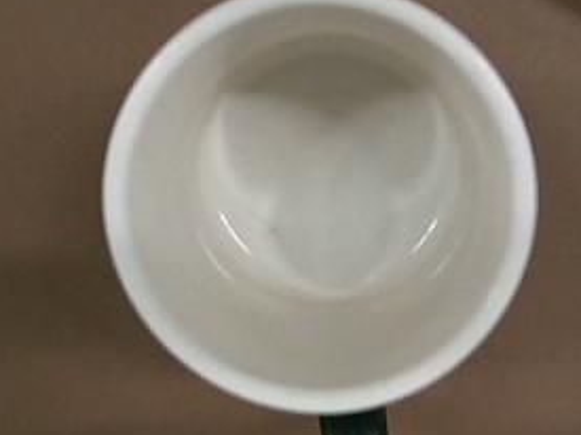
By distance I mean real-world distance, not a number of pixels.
The segment joining pixel column 554, row 100 and pixel column 89, row 322 has a length of 15.9 cm.
The estimated depth of pixel column 89, row 322 from the camera is 26.3 cm.
Pixel column 51, row 341 appears at a camera distance of 26.5 cm.
Relative to the camera, pixel column 525, row 319 sits at a depth of 24.9 cm.
Pixel column 554, row 100 is at a depth of 23.9 cm.
As for pixel column 332, row 381 and pixel column 68, row 220, the farther away is pixel column 68, row 220.
From pixel column 332, row 381 to pixel column 51, row 341 it is 11.0 cm.
Pixel column 24, row 265 has a depth from the camera of 26.3 cm.
